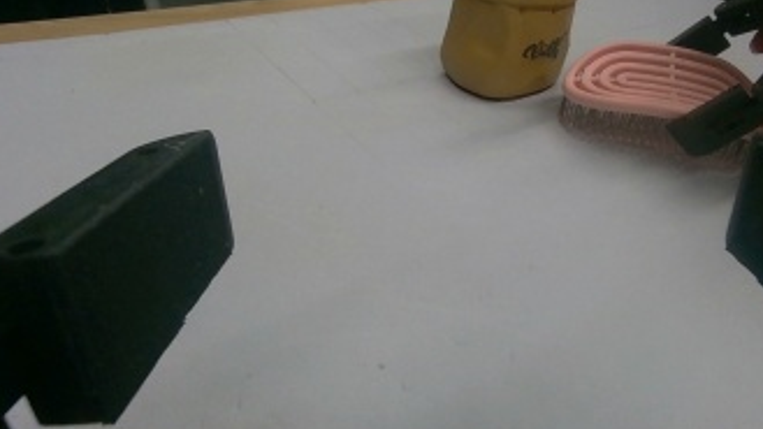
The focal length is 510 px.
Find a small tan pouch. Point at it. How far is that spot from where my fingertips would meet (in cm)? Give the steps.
Where the fingertips would meet: at (477, 159), depth ~ 10.8 cm
Small tan pouch: at (506, 35), depth ~ 29.5 cm
Ahead = object depth - fingertip depth = 29.5 - 10.8 = 18.7 cm
Right of the fingertips ~ 2.5 cm
Down from the fingertips ~ -8.1 cm
Distance = sqrt(ahead**2 + right**2 + down**2) = sqrt(18.7**2 + 2.5**2 + (-8.1)**2) = 20.5 cm
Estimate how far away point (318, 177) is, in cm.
23.7
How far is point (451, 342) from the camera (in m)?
0.171
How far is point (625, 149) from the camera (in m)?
0.288
